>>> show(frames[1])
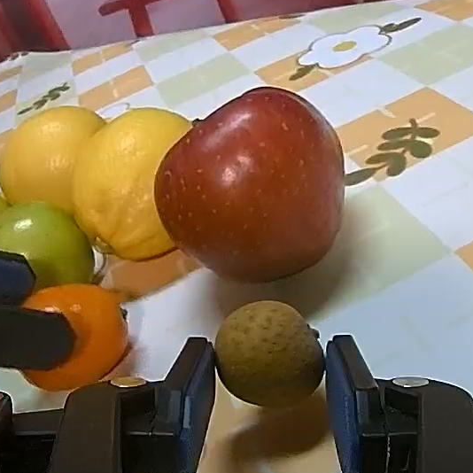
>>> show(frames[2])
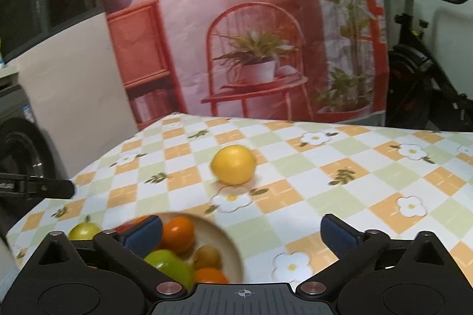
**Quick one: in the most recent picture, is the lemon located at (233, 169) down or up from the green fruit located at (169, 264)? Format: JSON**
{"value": "up"}

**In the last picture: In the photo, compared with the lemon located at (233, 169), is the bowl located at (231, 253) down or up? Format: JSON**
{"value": "down"}

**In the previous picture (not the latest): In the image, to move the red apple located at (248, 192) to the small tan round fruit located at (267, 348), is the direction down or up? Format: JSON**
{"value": "down"}

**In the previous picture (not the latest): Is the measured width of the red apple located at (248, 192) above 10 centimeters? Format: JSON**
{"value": false}

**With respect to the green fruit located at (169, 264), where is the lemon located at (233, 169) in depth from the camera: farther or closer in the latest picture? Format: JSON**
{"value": "farther"}

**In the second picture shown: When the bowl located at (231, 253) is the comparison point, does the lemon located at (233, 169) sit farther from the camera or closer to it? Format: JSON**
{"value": "farther"}

